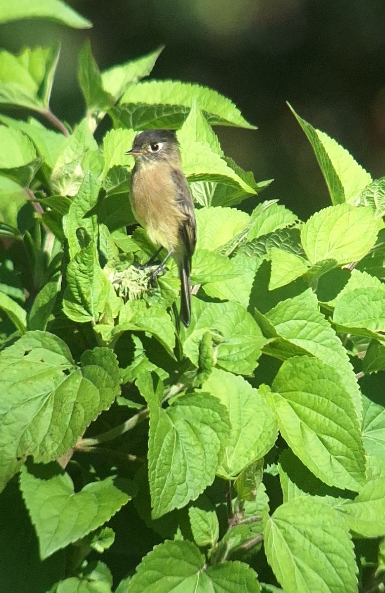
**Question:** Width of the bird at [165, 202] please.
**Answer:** 39 mm.

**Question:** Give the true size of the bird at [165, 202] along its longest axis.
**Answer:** 132 mm.

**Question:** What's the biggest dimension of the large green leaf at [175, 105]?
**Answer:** 83 mm.

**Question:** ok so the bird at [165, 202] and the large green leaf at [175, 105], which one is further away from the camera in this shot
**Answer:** The bird.

